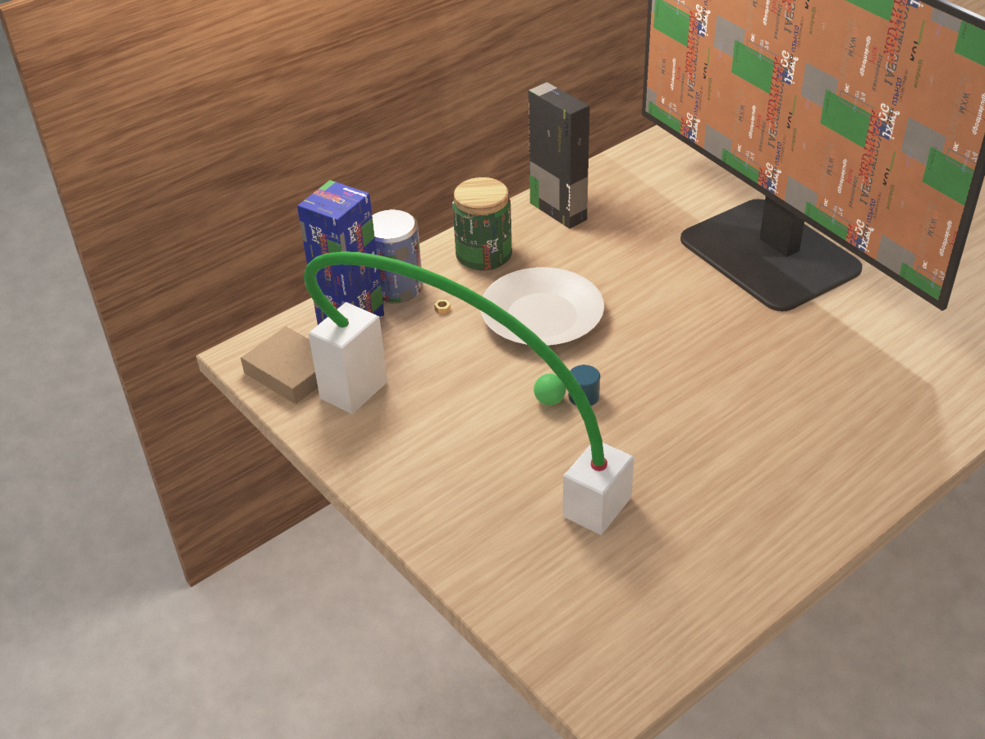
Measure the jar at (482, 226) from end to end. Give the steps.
Physical size ≈ 12.8 cm
Opposite edges: (479, 177), (485, 269)
Apparent size = √((485 - 479)² + (269 - 177)²) = 92 px
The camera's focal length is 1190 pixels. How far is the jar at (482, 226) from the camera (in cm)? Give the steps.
Depth = focal length × physical size / apparent size = 1190 × 12.8 / 92 = 165.6 cm
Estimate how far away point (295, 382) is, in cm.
148.8
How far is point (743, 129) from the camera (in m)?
1.628
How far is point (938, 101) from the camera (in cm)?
132.8
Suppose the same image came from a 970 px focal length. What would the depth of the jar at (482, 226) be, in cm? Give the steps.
Depth = focal length × physical size / apparent size = 970 × 12.8 / 92 = 135.0 cm
